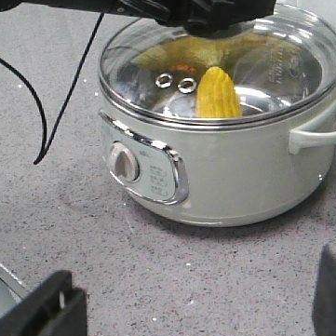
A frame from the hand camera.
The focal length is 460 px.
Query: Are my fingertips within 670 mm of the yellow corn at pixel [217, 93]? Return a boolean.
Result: true
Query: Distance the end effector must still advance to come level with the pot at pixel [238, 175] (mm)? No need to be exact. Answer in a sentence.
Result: The axial distance from the jaws to the pot at pixel [238, 175] is 271 mm.
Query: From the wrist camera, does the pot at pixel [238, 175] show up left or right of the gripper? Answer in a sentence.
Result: The side of the gripper that the pot at pixel [238, 175] is on is the right.
